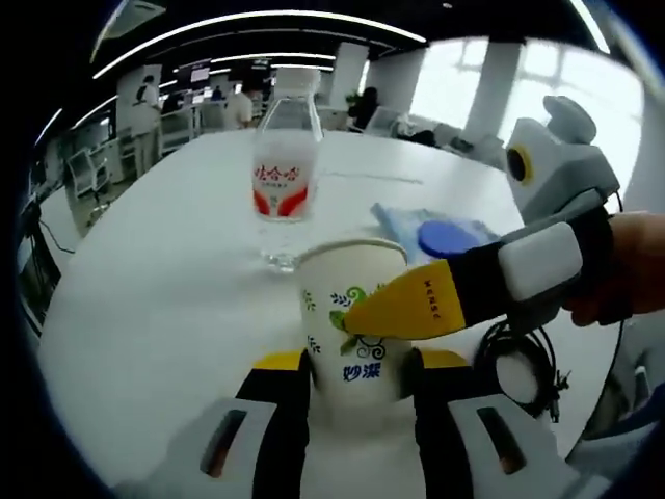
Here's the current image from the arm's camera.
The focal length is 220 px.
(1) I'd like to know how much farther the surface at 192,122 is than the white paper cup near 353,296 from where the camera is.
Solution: approx. 159.5 centimeters
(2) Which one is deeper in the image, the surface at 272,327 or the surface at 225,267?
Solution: the surface at 225,267
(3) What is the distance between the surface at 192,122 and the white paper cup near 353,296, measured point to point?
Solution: approx. 294.7 centimeters
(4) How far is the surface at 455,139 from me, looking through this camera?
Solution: approx. 222.3 centimeters
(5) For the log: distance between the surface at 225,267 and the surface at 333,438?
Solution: approx. 18.2 centimeters
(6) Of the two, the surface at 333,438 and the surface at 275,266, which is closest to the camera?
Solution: the surface at 333,438
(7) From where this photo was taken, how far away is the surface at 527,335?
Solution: approx. 18.1 centimeters
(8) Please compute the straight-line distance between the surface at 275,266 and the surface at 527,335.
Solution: approx. 28.7 centimeters
